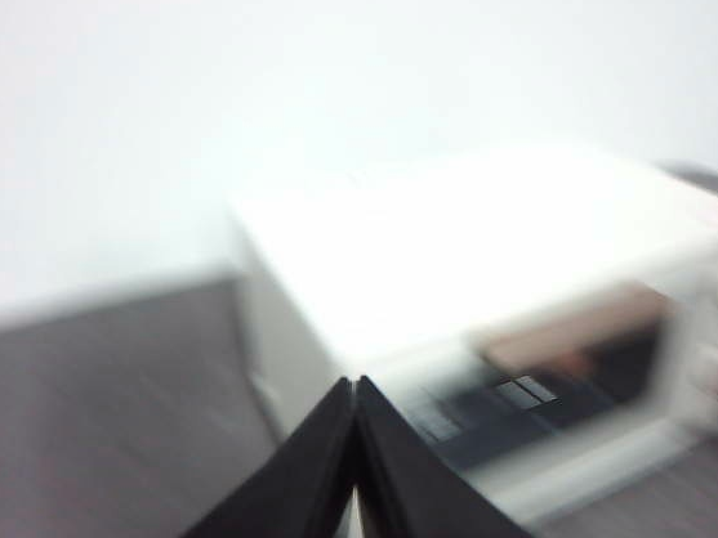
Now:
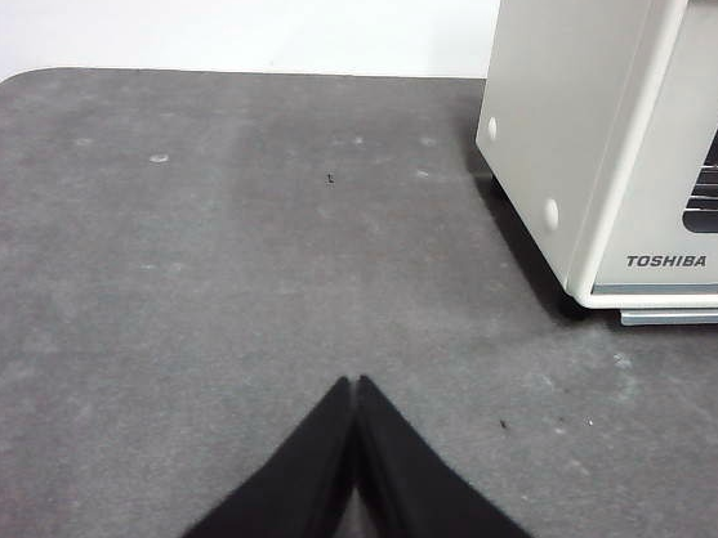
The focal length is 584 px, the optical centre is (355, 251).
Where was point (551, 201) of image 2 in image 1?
hidden
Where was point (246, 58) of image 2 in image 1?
[16, 294]
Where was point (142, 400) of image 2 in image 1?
out of view
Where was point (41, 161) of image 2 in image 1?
out of view
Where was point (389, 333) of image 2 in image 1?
out of view
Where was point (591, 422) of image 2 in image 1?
out of view
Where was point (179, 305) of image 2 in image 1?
out of view
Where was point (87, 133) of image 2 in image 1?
out of view
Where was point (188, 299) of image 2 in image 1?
out of view
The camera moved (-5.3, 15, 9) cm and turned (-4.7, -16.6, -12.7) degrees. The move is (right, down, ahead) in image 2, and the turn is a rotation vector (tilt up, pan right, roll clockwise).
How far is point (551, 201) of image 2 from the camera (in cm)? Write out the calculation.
Match in image 1: hidden, so can't triangulate
Estimated depth: about 32.1 cm
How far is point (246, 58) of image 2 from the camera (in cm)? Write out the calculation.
Match in image 1: (16, 294)
Lens distortion: small
Without the rotation = (16, 294) rotated by (4.7, 16.6, 12.7) degrees = (217, 194)
Parallax in y = 194 - 58 = 136 px
Pixels from centre = 194 - 251 = -57 px
Depth = (focal length * move down - pixels from centre * move ahead) / parallax = (584 * 15 - (-57) * 9) / 136 = (8760 - (-513)) / 136 = 9273 / 136 = 68.2 cm
